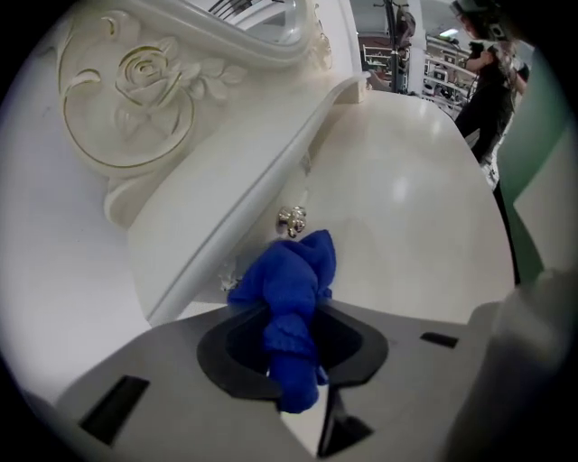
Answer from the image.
### Quick one: depth of the spot at pixel column 236, row 234? Roughly is fine. Reply in plain English.
The distance between the lens and the spot at pixel column 236, row 234 is 7 centimeters.

### Can you see the tabletop?
yes

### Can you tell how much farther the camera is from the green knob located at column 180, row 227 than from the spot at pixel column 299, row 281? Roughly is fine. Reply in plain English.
I can't spot any green knob.

### Depth to the small metal drawer knob located at column 292, row 220, please. Roughly is fine. Reply in plain English.
Relative to the camera, the small metal drawer knob located at column 292, row 220 sits at a depth of 12 centimeters.

### If I drew a straight line from the spot at pixel column 376, row 197 to the spot at pixel column 234, row 318, how long would it be? Roughly is fine. Reply in plain English.
Going straight from the spot at pixel column 376, row 197 to the spot at pixel column 234, row 318 covers 18 centimeters.

